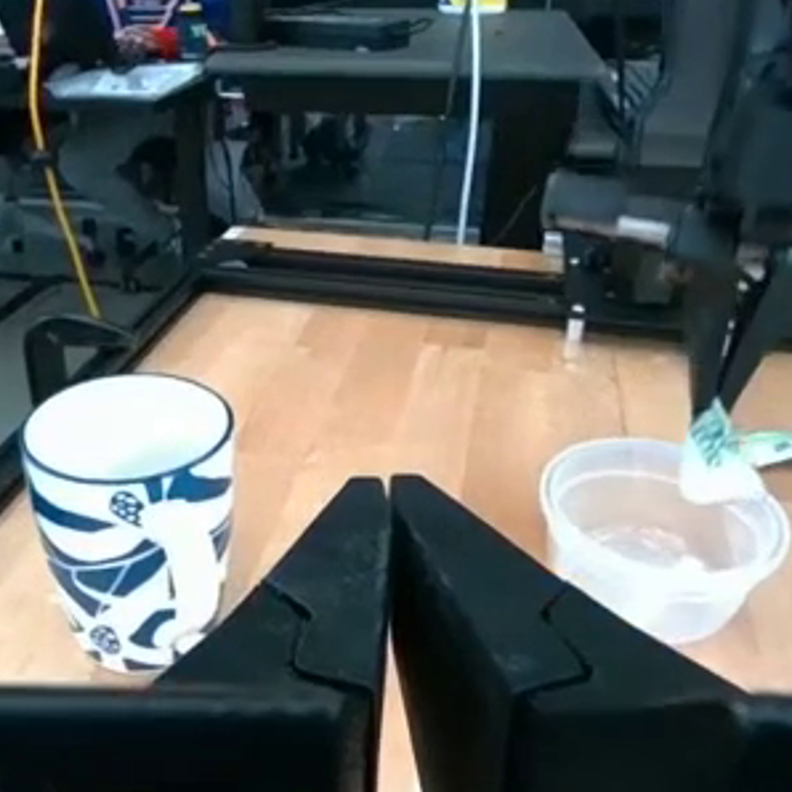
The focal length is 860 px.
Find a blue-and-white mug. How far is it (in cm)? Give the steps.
Position in the image: (131, 434)
Opposite edges: (35, 523), (229, 523)
Span in pixels = 229 - 35 = 194 px
Real span ≈ 7.6 cm
Depth = focal length · real span / span in pixels = 860 · 7.6 / 194 = 33.7 cm
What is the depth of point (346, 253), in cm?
80.3
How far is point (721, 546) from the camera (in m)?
0.406
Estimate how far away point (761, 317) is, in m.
0.358
